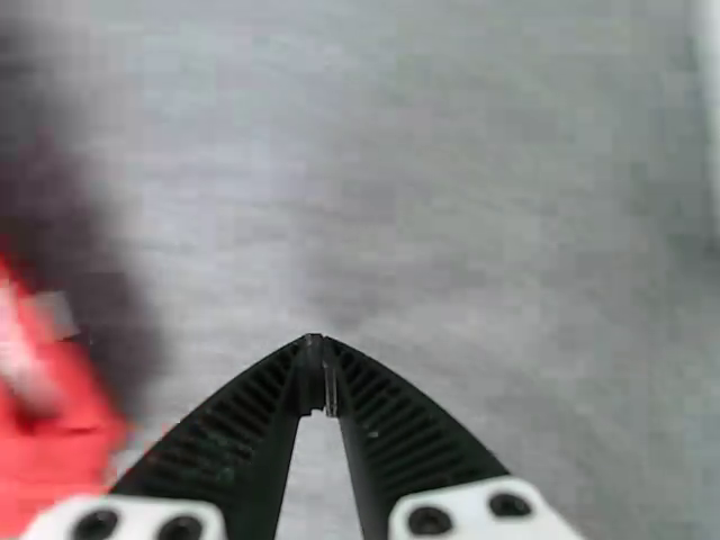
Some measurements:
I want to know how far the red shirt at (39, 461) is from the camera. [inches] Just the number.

6

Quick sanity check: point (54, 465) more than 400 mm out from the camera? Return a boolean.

false

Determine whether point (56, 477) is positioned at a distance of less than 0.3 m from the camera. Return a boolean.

true

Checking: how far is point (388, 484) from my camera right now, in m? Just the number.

0.08

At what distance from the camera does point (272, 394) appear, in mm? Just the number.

108

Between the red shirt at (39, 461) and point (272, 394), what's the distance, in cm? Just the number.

10

